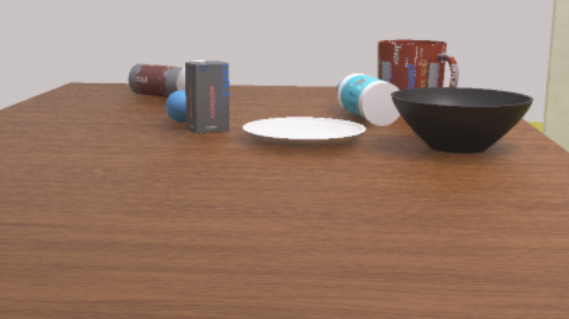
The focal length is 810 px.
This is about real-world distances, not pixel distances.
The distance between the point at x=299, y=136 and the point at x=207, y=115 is 11.3 centimetres.
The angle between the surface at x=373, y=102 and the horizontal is 90°.
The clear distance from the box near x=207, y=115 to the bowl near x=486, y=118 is 19.3 centimetres.
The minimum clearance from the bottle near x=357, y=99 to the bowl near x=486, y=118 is 7.3 centimetres.
